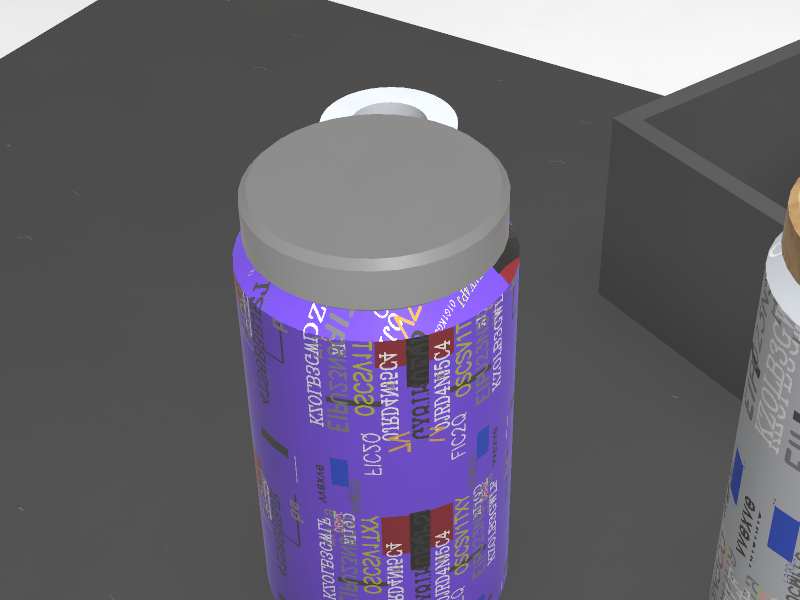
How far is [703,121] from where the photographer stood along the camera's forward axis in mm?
512

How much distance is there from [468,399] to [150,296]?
21.8cm

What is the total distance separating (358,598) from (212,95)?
1.058 feet

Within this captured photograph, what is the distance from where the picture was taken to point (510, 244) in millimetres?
359

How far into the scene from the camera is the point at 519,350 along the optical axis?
516 millimetres

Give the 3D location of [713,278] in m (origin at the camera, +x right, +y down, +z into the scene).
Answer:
(0.103, -0.007, 0.481)

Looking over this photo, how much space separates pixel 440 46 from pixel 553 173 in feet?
0.381

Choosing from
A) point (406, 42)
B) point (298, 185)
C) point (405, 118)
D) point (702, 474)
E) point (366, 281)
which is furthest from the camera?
point (406, 42)

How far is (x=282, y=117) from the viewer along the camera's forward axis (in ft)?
2.101

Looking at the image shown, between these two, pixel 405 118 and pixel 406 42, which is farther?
pixel 406 42

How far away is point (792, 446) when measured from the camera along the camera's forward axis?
34.8 centimetres

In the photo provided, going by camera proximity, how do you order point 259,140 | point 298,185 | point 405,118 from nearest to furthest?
1. point 298,185
2. point 405,118
3. point 259,140

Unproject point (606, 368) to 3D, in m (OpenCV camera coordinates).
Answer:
(0.071, 0.024, 0.508)

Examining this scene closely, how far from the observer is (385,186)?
0.349 meters

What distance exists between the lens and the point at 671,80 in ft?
2.163

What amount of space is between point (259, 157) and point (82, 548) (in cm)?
15.5

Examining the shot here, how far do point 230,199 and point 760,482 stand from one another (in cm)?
28.9

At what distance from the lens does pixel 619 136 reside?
49.4 centimetres

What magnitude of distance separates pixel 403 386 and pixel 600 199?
262 mm

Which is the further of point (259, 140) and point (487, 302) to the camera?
point (259, 140)

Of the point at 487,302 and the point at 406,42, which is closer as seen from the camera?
the point at 487,302

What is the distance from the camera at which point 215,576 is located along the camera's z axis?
0.438m

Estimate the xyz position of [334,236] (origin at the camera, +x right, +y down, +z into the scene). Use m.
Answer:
(-0.015, -0.014, 0.333)
